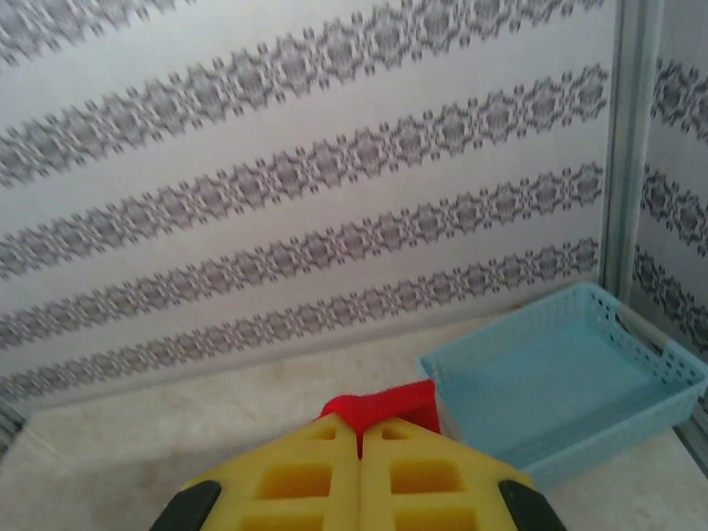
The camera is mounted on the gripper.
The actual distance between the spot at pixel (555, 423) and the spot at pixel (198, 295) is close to 0.582 metres.
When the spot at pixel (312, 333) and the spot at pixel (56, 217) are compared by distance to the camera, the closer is the spot at pixel (56, 217).
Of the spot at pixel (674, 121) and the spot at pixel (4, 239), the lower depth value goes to the spot at pixel (674, 121).
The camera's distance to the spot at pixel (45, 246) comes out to 0.677 metres.
